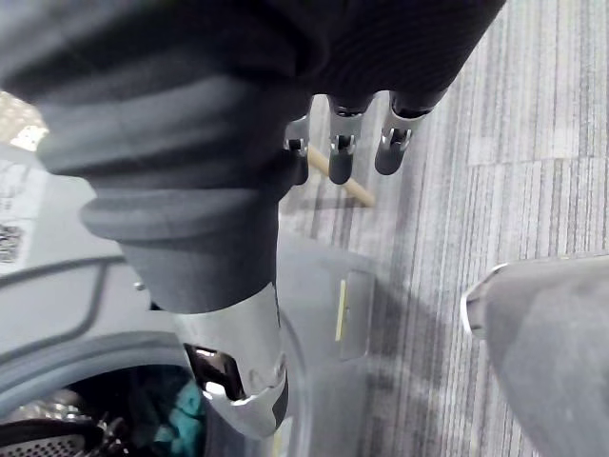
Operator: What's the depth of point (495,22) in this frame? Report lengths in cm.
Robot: 53.6
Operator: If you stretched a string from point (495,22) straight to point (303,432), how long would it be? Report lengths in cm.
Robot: 77.8
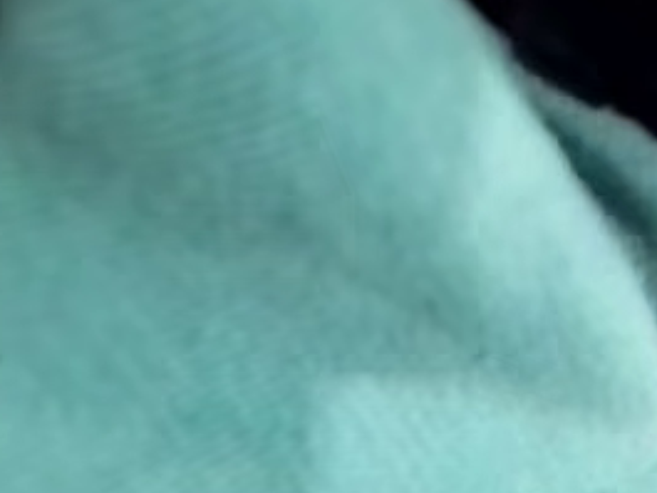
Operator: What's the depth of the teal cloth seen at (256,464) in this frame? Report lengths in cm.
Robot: 6.1
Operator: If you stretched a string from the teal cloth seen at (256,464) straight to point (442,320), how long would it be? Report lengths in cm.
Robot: 1.9
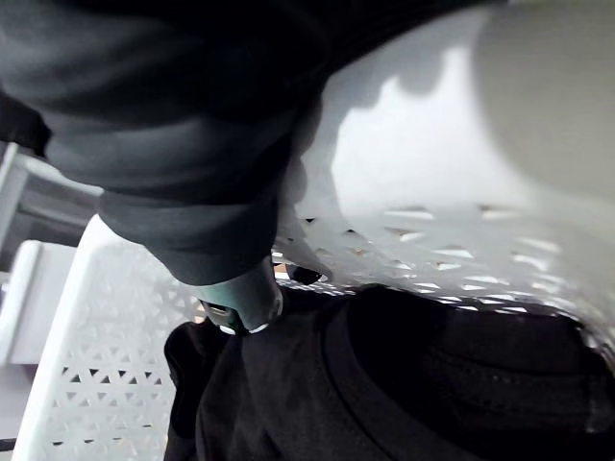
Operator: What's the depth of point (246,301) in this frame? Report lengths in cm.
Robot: 8.8
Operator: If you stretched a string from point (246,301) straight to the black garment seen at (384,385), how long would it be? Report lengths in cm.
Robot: 5.4
